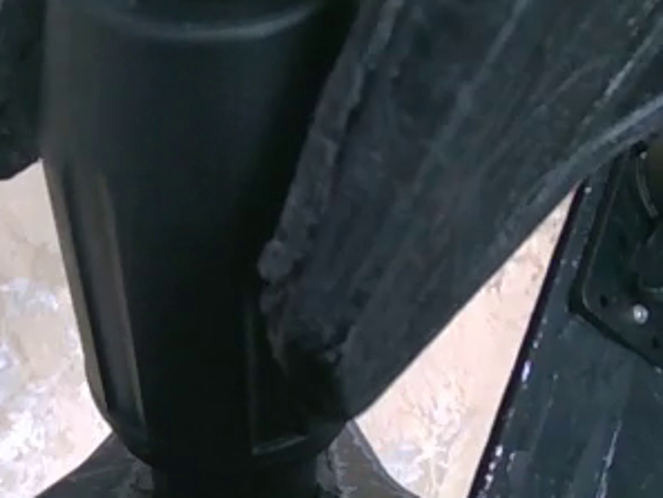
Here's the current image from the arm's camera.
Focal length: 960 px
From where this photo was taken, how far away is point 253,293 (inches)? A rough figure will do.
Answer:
3 inches or so.
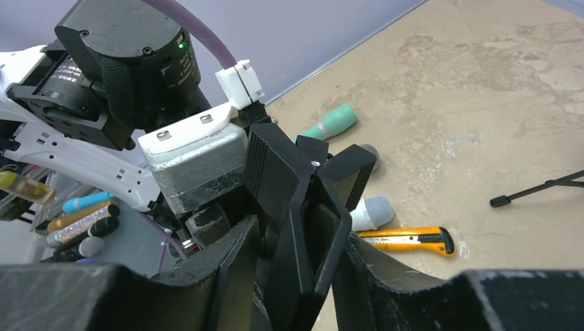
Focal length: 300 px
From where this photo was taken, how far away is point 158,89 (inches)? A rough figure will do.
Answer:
7 inches or so.
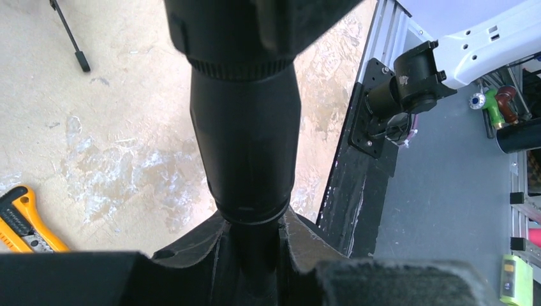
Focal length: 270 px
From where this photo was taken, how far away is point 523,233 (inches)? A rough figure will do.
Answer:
26 inches or so.
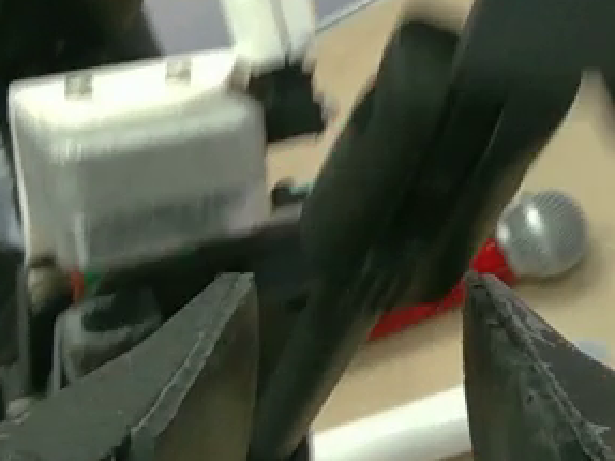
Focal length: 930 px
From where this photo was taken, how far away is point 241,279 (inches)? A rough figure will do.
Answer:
5 inches or so.
